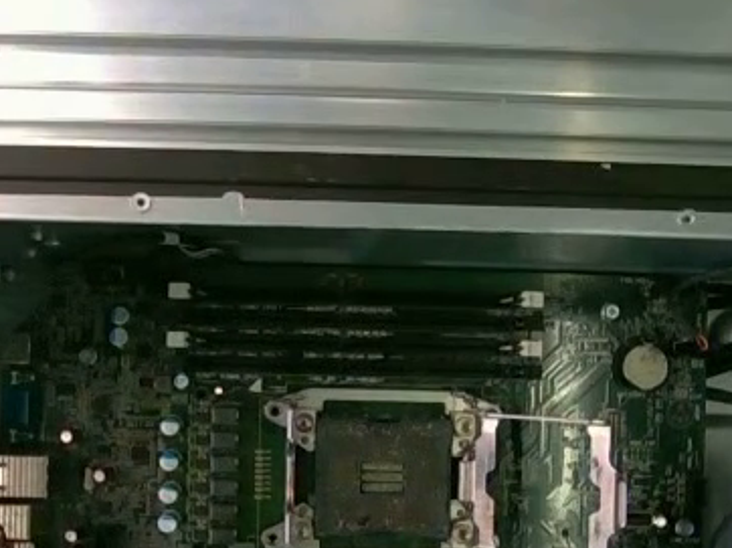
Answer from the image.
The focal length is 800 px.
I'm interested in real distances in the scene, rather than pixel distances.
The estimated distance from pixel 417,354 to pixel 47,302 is 16.2 cm.
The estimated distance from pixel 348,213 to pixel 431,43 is 21.1 cm.
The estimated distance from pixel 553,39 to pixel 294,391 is 20.5 cm.
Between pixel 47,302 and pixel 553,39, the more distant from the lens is pixel 553,39.
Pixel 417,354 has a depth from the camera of 35.0 cm.
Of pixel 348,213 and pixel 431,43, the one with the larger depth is pixel 431,43.
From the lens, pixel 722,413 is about 38.1 cm away.
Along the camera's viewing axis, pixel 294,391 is 34.4 cm out.
